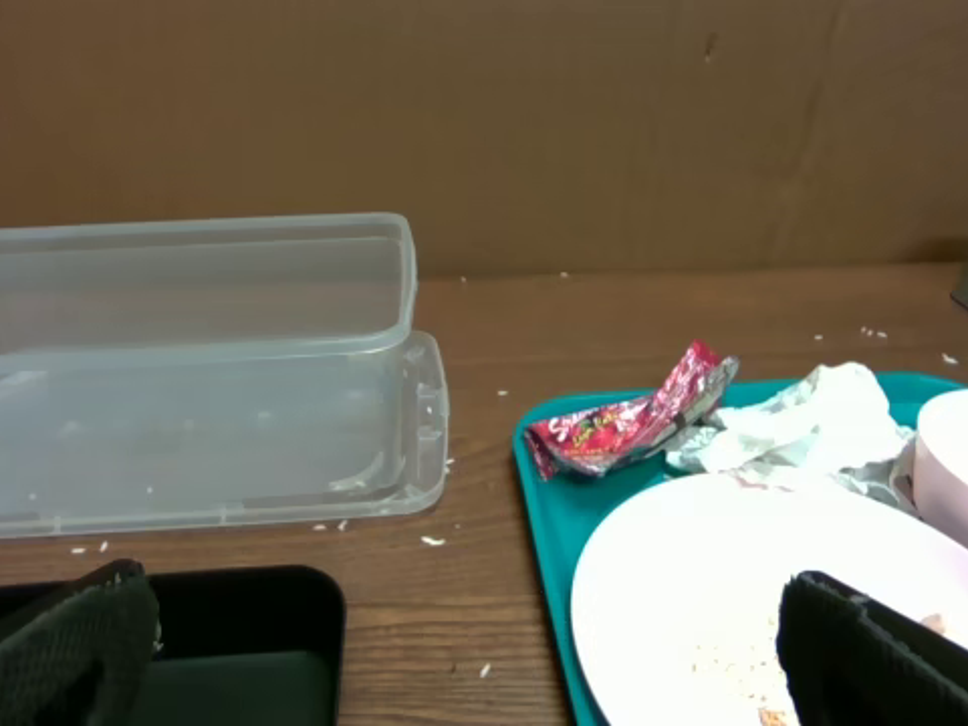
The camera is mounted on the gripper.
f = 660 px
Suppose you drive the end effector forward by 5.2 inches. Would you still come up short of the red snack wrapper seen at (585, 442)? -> yes
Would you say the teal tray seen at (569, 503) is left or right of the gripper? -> Right, that's it.
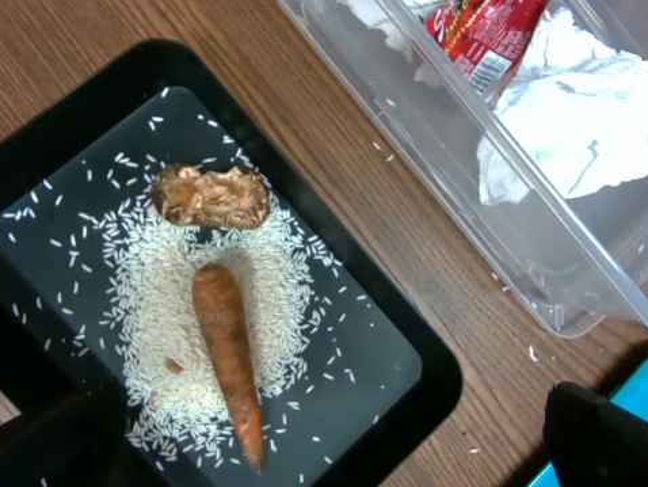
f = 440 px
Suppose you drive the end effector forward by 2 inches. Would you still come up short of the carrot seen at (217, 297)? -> yes
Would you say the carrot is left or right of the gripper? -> Left, that's it.
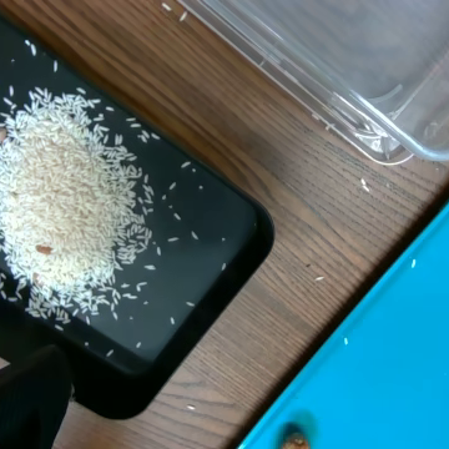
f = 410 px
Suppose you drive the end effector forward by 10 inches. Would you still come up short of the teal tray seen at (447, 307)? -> no
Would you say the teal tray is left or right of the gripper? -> Right, that's it.
